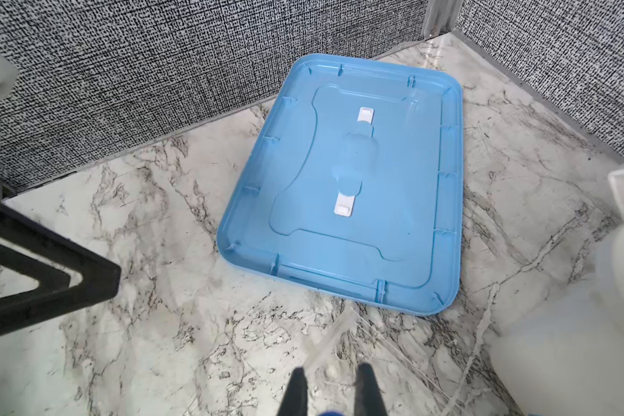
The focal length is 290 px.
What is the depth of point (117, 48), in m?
0.353
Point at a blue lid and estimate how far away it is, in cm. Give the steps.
Location: (343, 216)
Endpoints: (252, 150), (462, 201)
Apparent size = sqrt((462 - 252)**2 + (201 - 150)**2) = 216 px
Actual size ~ 25.1 cm
Depth = focal length * actual size / apparent size = 290 * 25.1 / 216 = 33.7 cm
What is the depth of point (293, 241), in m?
0.306
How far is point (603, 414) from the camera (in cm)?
15.4
